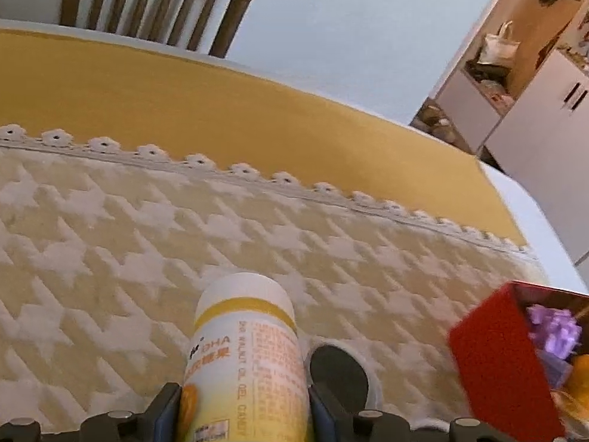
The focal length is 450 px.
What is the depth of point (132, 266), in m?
0.240
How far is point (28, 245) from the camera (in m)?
0.223
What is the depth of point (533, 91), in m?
1.928
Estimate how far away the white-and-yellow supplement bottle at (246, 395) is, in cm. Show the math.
True size ≈ 3.6 cm
Edges: (182, 395), (308, 395)
Apparent size = 308 − 182 = 126 px
Distance = focal length × true size ÷ apparent size = 450 × 3.6 ÷ 126 = 12.9 cm
